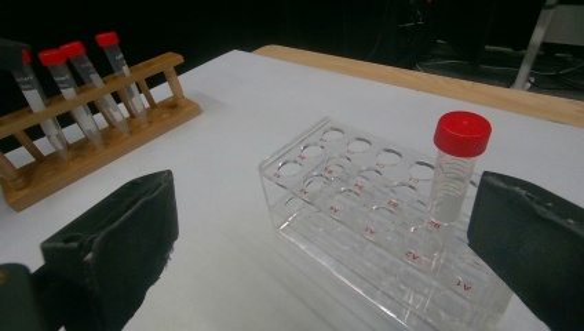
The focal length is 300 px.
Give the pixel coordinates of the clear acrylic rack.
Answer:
(358,207)

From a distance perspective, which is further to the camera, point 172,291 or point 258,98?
point 258,98

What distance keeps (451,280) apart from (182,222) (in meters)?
0.225

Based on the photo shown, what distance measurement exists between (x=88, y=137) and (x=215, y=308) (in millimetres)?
283

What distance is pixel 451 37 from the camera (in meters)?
1.755

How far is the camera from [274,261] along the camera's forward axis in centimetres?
23.4

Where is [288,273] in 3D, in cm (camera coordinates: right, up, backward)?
(-0.2, -8.2, -22.5)

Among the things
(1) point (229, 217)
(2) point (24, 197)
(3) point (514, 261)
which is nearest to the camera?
(3) point (514, 261)

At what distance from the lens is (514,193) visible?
0.236ft

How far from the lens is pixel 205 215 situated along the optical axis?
28.1 cm

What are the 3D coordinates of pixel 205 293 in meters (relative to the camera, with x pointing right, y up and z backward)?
(-0.064, -0.095, -0.221)

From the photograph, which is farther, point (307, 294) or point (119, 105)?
point (119, 105)

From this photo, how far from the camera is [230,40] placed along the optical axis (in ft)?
4.416

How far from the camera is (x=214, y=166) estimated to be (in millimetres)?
336

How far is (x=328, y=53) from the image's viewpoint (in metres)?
1.647

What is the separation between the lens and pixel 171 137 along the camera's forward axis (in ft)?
1.303

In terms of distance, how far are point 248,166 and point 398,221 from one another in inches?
7.78

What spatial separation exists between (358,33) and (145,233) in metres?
1.627
